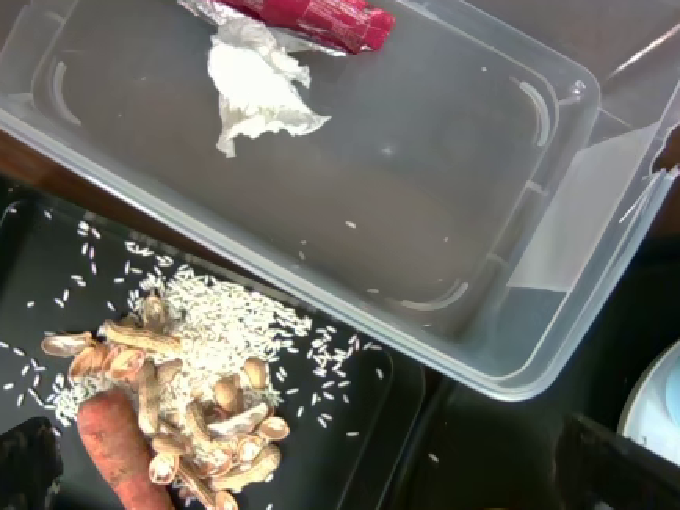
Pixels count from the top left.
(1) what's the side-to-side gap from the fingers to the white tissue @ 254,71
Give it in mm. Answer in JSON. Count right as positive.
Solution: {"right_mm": -28}
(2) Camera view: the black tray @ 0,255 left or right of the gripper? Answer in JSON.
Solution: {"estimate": "left"}
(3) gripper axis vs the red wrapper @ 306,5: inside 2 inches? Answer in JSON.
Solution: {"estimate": false}
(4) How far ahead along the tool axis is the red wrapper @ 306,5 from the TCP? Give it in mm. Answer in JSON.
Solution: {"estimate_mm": 260}
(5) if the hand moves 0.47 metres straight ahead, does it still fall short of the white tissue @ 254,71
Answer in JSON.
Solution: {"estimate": false}
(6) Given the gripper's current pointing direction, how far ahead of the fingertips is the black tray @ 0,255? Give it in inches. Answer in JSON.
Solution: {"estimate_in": 8.0}
